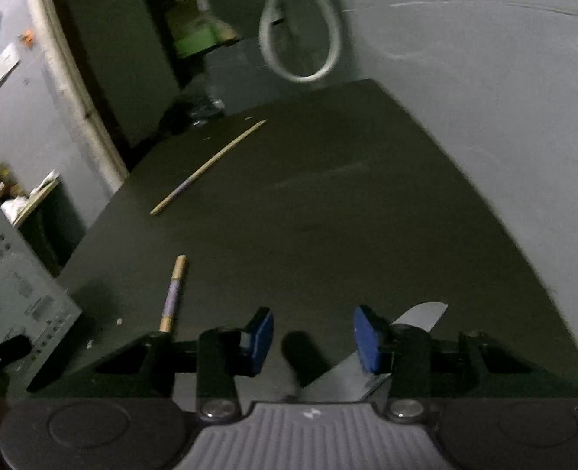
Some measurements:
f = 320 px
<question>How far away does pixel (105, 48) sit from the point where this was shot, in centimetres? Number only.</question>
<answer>150.8</answer>
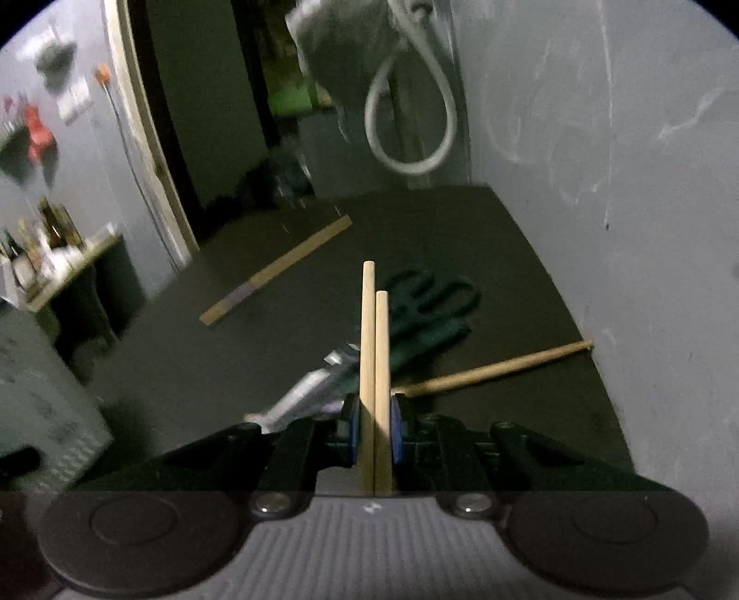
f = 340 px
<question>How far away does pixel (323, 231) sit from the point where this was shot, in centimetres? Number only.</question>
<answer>44.8</answer>
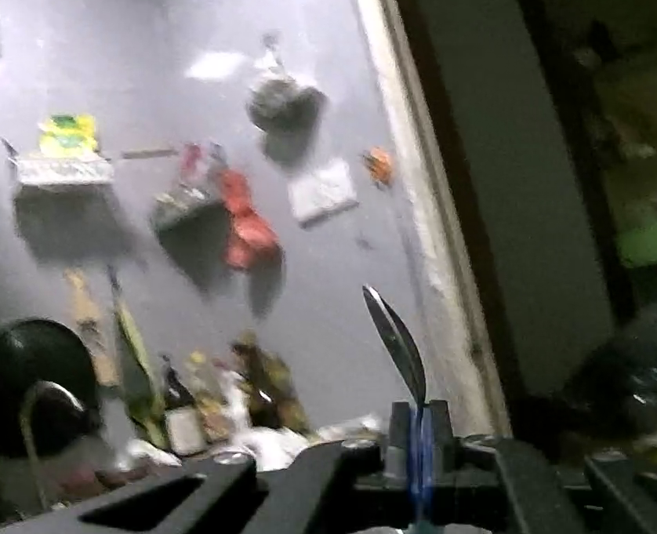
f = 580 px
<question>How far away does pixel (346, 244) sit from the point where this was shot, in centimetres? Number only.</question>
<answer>123.6</answer>
